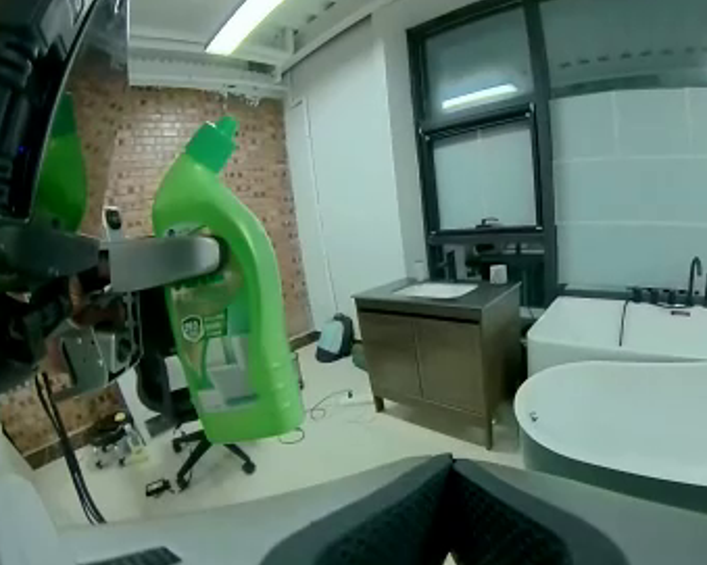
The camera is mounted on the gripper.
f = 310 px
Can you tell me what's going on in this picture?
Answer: A robotic gripper is holding up a green bottle in a bright room with a brick-patterned wall, a sink cabinet, bathtubs and a dark-framed window.
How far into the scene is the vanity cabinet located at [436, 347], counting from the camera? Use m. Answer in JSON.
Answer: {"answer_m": 1.33}
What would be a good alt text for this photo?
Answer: A robot gripper holds a green bottle in a bathroom-like space.
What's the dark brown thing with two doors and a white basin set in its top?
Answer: A bathroom vanity cabinet
